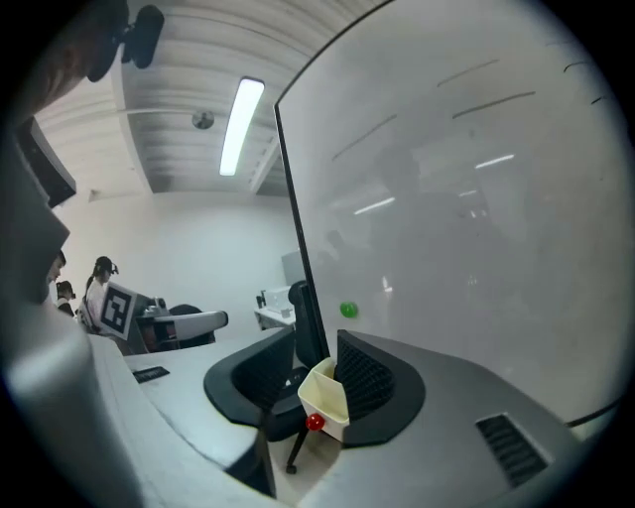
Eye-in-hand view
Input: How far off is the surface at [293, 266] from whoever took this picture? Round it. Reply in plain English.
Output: That's 255 cm.
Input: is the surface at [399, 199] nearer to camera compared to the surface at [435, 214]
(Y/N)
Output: N
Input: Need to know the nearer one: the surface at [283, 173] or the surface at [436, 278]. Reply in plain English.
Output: Looks like the surface at [436, 278].
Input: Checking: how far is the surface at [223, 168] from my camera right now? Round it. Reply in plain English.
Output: Its depth is about 153 cm.
